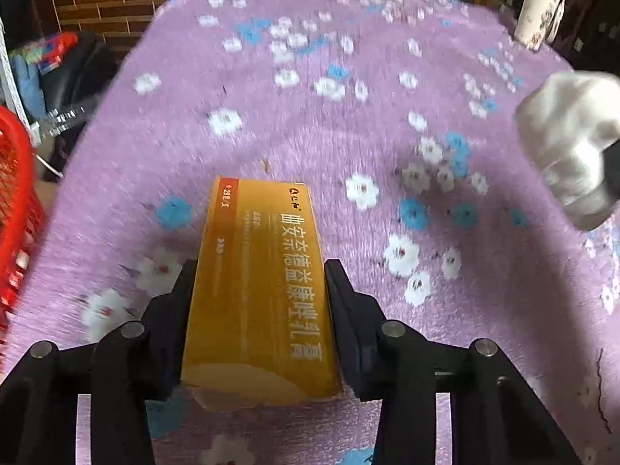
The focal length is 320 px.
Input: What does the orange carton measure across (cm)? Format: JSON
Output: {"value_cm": 4.2}
